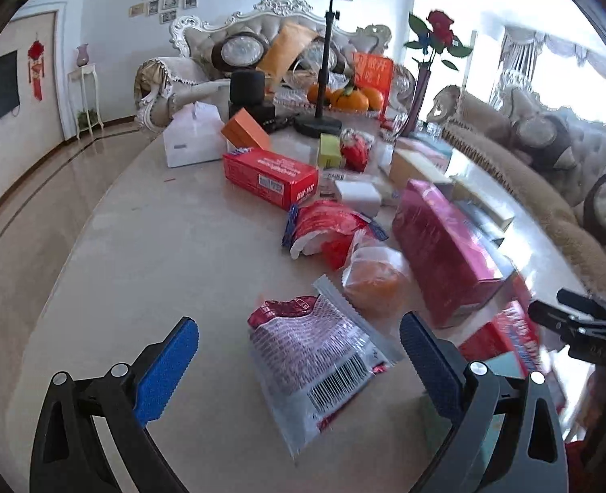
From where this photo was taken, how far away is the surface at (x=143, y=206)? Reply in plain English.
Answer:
I'd say 23.5 cm.
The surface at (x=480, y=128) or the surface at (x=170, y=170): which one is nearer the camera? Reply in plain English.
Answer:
The surface at (x=170, y=170), by the look of it.
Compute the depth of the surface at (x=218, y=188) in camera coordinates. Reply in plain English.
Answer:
The surface at (x=218, y=188) sits about 27.2 cm away.
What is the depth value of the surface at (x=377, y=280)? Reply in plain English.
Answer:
About 14.4 cm from the camera.
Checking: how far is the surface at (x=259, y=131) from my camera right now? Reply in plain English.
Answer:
About 33.3 cm from the camera.
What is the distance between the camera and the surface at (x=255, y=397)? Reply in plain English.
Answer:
Looks like 11.8 cm.
